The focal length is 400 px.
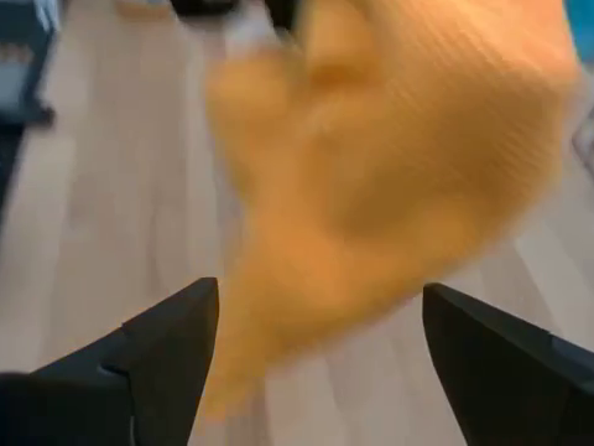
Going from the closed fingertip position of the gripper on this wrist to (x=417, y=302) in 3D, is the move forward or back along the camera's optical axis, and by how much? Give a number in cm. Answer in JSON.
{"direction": "forward", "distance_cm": 19.4}

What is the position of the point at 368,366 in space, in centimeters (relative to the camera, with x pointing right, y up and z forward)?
(4.8, -9.6, 27.1)

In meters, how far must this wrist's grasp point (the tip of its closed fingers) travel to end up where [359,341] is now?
0.185

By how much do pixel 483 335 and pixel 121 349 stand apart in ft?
0.220

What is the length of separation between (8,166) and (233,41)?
26.8 cm

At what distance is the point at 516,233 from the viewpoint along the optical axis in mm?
357

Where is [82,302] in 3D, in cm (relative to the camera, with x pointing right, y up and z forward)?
(-14.6, -5.4, 26.7)

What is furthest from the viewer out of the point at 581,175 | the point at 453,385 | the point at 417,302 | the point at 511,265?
the point at 581,175

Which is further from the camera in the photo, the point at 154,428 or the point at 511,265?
the point at 511,265

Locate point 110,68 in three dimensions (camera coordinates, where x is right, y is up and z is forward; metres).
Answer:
(-0.191, 0.157, 0.405)

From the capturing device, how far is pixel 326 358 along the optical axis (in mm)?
269

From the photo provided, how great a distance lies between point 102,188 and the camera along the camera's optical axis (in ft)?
1.057

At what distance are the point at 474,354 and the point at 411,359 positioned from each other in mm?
210

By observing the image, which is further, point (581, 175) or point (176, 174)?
point (581, 175)

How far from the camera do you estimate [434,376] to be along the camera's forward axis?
0.273 m

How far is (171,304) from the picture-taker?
8.5cm

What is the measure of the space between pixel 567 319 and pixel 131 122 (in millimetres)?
404

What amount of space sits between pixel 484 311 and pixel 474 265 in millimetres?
266

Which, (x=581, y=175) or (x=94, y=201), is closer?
(x=94, y=201)

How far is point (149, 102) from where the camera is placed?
38.6cm

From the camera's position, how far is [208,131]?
0.374 m

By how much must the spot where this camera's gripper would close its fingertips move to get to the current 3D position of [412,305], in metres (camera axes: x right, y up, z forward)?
(0.078, -0.042, 0.192)

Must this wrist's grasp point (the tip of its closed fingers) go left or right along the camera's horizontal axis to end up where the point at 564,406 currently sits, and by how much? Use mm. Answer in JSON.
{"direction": "right", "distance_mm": 32}

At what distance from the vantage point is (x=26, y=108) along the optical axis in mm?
355

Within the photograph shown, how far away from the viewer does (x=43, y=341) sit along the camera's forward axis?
0.250 metres

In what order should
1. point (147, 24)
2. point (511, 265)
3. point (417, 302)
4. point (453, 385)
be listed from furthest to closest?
point (147, 24) > point (511, 265) > point (417, 302) > point (453, 385)

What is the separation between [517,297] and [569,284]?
0.176 ft
